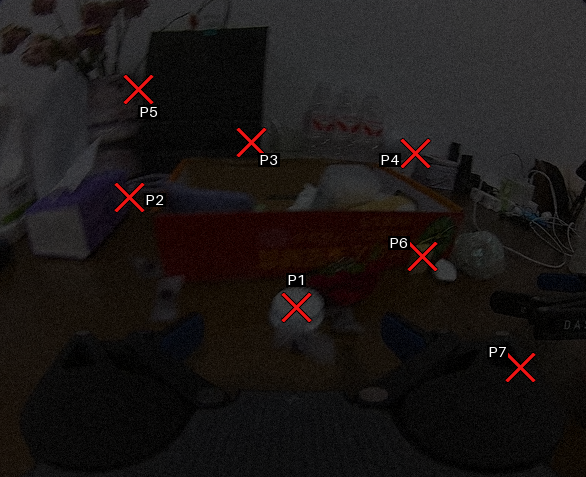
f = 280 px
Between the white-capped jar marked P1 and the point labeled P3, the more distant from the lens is the point labeled P3.
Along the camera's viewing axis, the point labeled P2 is 43.7 centimeters out.
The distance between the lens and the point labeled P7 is 5.9 centimeters.
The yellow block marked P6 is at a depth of 28.0 centimeters.
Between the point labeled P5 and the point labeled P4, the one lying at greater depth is the point labeled P4.
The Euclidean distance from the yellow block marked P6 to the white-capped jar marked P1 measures 15.9 centimeters.
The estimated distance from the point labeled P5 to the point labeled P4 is 73.4 centimeters.
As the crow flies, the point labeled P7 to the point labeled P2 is 53.8 centimeters.
